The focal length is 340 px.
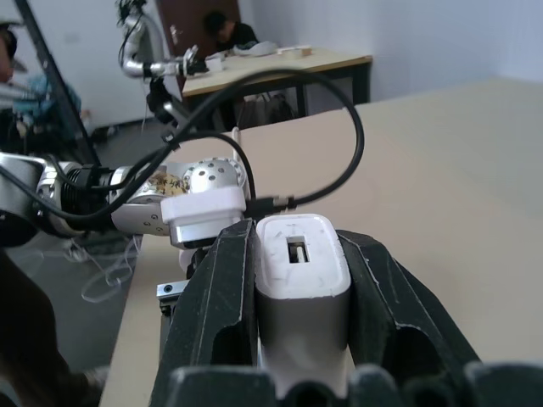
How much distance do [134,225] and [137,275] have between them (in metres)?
0.084

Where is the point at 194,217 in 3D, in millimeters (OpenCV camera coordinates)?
(-42, 9, 198)

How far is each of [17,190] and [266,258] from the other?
0.929 ft

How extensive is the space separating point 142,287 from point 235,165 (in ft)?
0.581

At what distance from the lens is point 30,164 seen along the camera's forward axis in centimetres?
29.5

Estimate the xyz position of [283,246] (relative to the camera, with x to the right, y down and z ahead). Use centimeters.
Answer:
(0.4, 1.1, 8.6)

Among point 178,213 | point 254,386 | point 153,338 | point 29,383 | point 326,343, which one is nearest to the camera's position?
point 254,386

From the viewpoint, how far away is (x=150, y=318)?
29.3 centimetres

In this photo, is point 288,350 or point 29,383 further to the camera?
point 29,383

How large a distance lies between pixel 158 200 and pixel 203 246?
0.086 metres

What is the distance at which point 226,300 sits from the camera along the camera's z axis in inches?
2.42

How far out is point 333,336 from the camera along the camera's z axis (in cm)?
7.8

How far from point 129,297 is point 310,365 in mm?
281

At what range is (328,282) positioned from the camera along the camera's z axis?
0.075 metres

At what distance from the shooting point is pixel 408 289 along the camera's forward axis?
65 millimetres

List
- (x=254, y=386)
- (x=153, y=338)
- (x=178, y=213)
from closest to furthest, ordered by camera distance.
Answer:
(x=254, y=386)
(x=178, y=213)
(x=153, y=338)

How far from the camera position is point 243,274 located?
0.218 feet

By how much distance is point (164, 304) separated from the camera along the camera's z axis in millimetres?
220

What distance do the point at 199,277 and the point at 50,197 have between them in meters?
0.272

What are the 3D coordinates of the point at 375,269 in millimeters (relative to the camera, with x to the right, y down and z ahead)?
(22, 14, 69)

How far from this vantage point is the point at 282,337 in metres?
0.078

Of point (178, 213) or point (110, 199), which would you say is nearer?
point (178, 213)

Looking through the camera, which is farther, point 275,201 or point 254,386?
point 275,201
